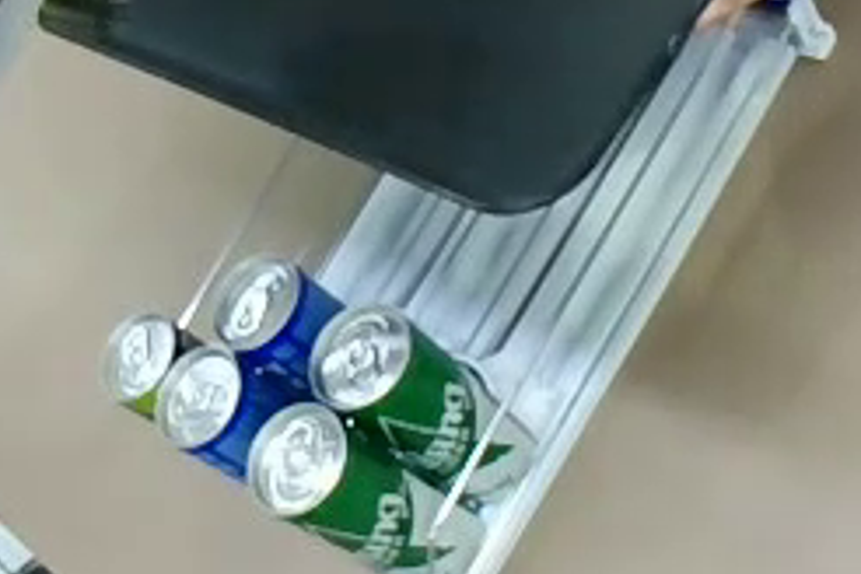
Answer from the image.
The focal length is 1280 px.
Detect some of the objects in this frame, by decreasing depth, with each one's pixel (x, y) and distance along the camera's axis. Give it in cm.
blue soda can: [267, 309], 59.5 cm
blue soda can: [211, 407], 58.5 cm
green soda can: [421, 404], 56.3 cm

